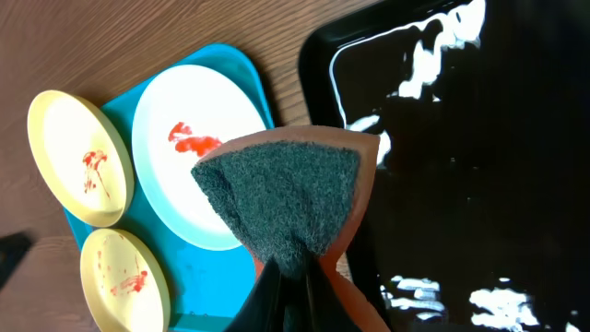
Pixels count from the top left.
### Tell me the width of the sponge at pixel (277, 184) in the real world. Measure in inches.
1.6 inches wide.

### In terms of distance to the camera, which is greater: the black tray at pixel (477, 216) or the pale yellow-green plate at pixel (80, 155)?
That's the pale yellow-green plate.

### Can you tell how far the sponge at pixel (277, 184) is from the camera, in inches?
Maybe 3.5 inches.

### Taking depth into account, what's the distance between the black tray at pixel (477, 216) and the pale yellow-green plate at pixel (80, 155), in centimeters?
Somewhere around 47.0 centimeters.

